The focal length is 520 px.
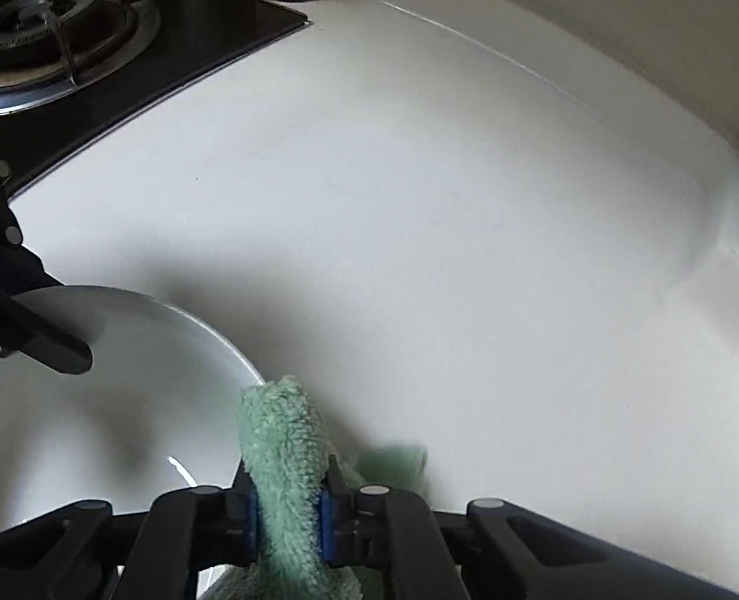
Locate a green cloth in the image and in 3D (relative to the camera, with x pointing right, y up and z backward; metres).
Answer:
[286,448], at (-0.019, -0.034, -0.117)

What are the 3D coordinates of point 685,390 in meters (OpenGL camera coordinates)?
(0.179, -0.044, -0.253)

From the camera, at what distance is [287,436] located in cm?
11.9

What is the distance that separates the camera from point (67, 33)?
1.084 feet

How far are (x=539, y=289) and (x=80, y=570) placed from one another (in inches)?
10.19

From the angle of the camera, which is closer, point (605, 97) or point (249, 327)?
point (249, 327)

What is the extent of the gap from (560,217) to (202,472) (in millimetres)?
253

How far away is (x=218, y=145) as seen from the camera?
0.317 meters

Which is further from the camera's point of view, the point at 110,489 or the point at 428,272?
the point at 428,272

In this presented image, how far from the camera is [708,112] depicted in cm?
31.7

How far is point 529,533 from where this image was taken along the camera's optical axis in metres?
0.079

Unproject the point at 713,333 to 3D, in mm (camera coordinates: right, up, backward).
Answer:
(215, -14, -275)

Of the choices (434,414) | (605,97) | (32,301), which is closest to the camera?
(32,301)

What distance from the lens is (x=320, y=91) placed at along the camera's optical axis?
0.358 metres

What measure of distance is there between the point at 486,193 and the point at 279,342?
16.0cm

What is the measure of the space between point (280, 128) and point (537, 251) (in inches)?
7.05

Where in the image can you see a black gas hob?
[58, 48]

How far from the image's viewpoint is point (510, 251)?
11.40 inches

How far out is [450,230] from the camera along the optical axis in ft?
0.962
